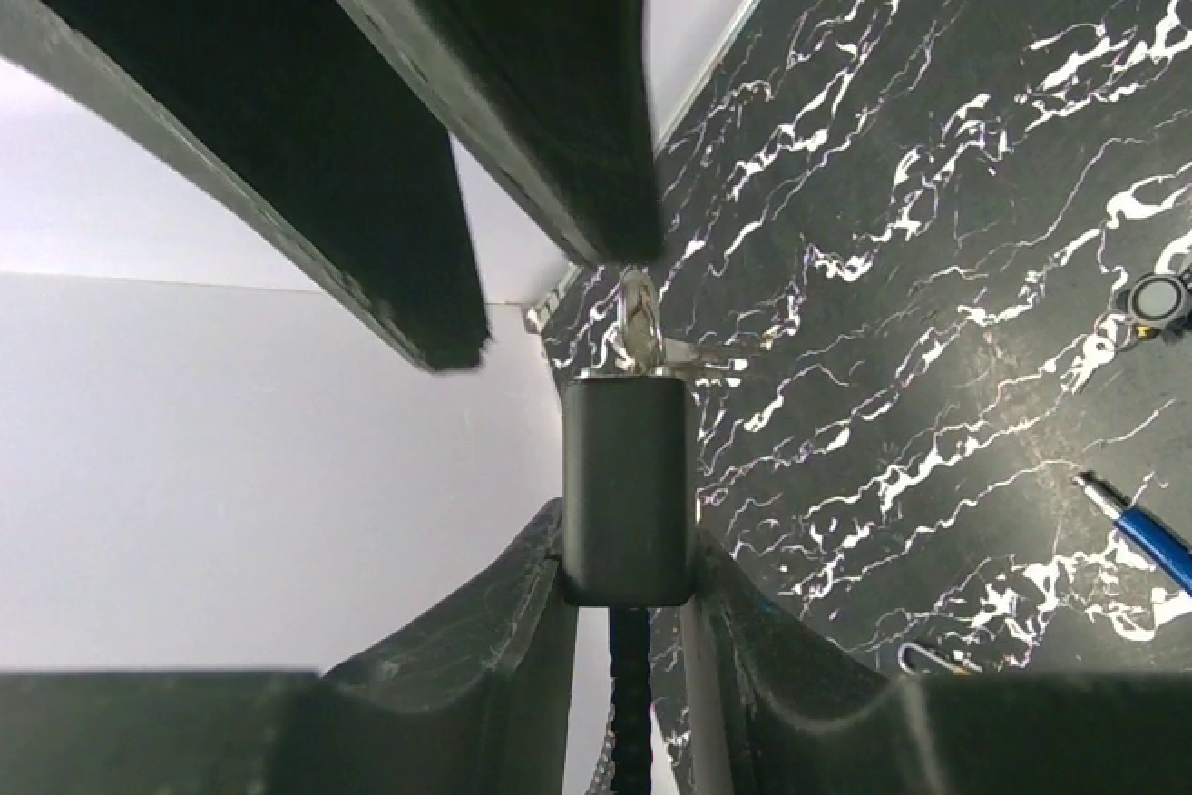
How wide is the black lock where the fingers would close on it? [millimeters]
17 mm.
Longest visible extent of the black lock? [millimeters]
30 mm.
